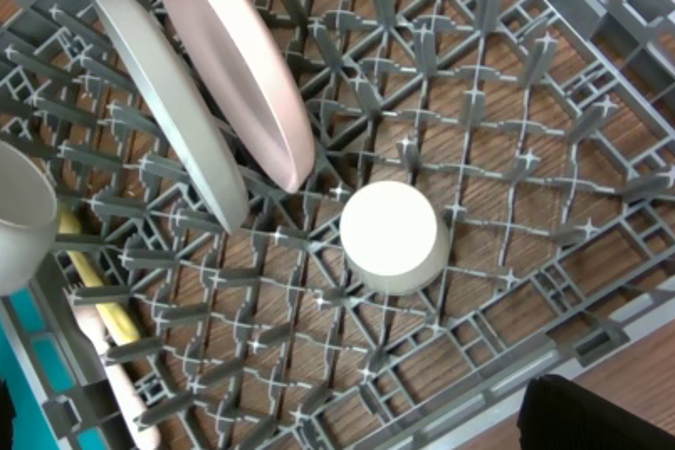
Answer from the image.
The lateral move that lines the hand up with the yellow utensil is 12.3 cm left.
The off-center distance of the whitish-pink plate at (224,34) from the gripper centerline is 2.3 cm left.
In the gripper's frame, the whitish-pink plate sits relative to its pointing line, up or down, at 3.3 cm up.
